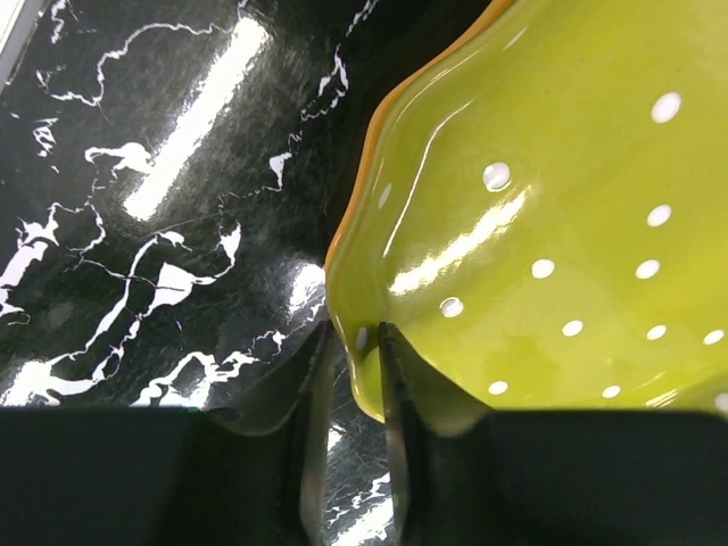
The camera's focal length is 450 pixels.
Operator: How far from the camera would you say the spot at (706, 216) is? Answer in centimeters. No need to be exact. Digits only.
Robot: 14
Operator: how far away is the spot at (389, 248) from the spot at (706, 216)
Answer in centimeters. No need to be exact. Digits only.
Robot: 10
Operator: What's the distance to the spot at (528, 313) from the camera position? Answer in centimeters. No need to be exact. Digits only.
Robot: 16
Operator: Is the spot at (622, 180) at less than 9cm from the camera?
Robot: No
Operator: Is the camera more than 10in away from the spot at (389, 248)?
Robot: No
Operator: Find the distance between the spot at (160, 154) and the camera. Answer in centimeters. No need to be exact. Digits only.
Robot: 14
